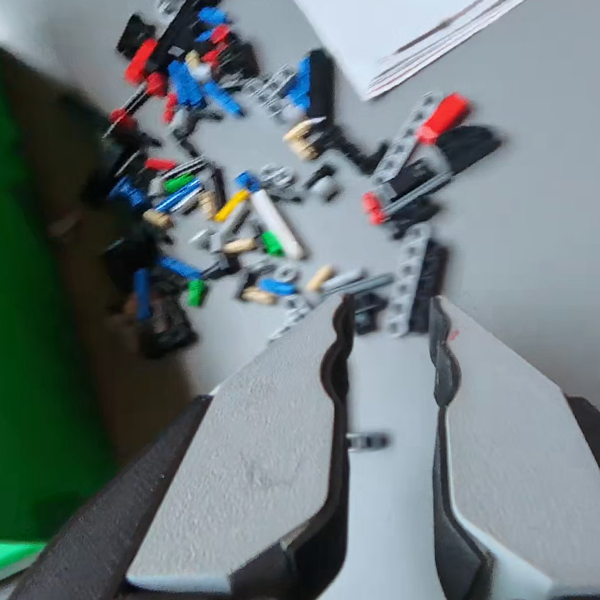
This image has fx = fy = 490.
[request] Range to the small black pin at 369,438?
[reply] ~0.18 m.
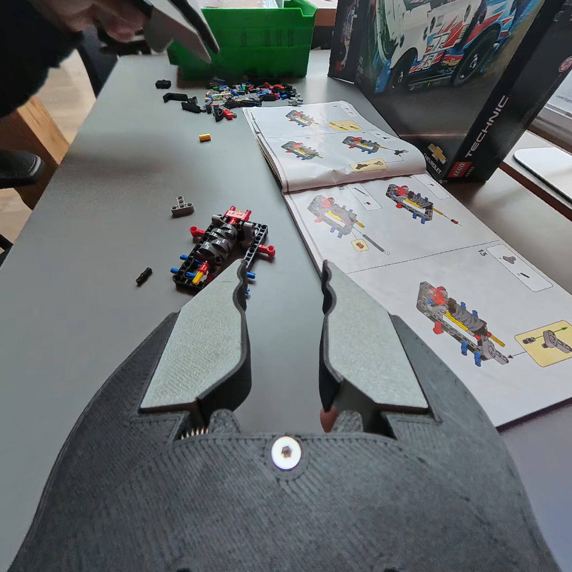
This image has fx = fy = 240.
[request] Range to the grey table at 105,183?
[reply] ~0.29 m.
